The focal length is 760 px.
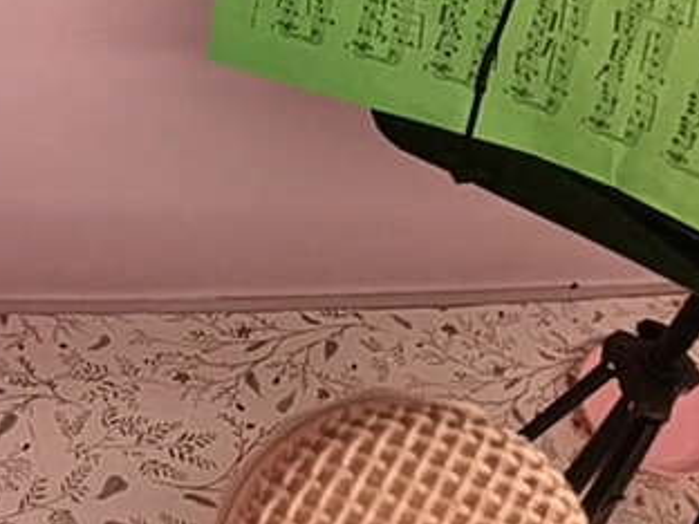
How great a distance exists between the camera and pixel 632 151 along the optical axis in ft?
1.068

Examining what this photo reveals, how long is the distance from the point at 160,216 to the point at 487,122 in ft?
1.536

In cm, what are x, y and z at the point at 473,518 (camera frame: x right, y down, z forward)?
(1.3, 2.7, 7.8)

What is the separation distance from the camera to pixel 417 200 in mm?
821

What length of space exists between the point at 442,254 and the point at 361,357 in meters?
0.163

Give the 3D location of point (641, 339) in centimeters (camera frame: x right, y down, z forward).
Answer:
(18.0, 4.9, 44.7)

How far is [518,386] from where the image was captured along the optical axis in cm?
83.5

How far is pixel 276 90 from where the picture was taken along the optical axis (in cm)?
68.2

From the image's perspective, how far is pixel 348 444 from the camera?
7.9cm

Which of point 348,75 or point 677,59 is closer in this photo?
point 677,59

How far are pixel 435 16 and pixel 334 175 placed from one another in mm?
432

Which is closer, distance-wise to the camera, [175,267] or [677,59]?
[677,59]

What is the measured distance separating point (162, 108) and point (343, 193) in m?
0.216

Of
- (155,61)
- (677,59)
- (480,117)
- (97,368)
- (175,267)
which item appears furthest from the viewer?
(175,267)

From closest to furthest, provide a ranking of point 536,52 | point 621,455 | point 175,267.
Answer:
point 536,52 → point 621,455 → point 175,267

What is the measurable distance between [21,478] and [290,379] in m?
0.286

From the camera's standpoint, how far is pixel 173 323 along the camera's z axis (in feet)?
2.589

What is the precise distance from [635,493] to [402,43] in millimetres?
599

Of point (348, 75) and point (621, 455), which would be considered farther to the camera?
point (621, 455)

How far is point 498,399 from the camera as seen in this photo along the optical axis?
2.660ft

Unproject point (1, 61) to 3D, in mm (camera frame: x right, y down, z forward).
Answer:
(-297, -165, 587)

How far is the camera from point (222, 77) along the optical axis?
657 mm

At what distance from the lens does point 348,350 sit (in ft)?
2.693
